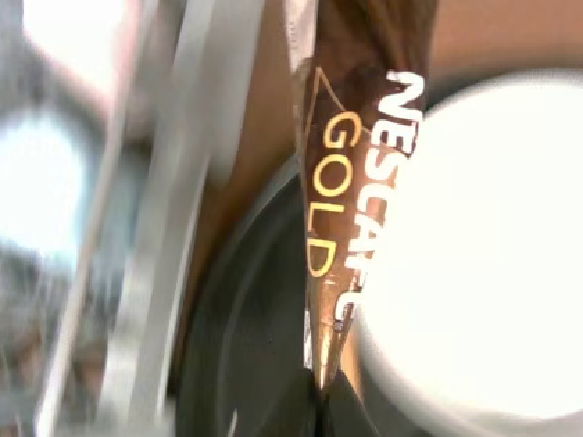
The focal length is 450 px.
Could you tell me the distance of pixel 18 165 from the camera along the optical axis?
21.6 cm

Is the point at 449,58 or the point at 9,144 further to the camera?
the point at 449,58

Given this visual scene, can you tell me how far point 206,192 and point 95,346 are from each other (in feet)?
0.39

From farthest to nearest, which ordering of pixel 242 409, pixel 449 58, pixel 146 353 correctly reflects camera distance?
pixel 449 58 > pixel 242 409 > pixel 146 353

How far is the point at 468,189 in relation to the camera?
0.815 feet

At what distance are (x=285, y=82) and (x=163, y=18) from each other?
0.301 ft

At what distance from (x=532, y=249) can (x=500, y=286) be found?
0.086ft

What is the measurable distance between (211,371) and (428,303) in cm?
13.0

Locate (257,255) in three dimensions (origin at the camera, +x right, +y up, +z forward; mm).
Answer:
(-20, -23, 278)

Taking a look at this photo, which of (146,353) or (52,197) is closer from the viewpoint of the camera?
(52,197)

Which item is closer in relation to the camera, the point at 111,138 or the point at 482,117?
the point at 111,138

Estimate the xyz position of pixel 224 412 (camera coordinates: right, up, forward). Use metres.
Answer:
(-0.038, -0.111, 0.257)

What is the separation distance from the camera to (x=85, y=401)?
205mm

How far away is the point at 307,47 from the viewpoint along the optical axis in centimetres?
8.4

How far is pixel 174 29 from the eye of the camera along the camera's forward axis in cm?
25.6

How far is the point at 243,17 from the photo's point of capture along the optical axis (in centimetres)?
32.1

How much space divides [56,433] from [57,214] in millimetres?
93

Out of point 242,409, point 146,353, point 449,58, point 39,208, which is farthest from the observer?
point 449,58

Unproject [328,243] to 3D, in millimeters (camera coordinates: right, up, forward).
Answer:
(7, -5, 84)

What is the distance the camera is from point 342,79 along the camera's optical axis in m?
0.08

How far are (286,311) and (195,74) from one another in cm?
14.9

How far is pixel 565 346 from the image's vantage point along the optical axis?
0.21 meters

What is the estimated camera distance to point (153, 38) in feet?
0.79
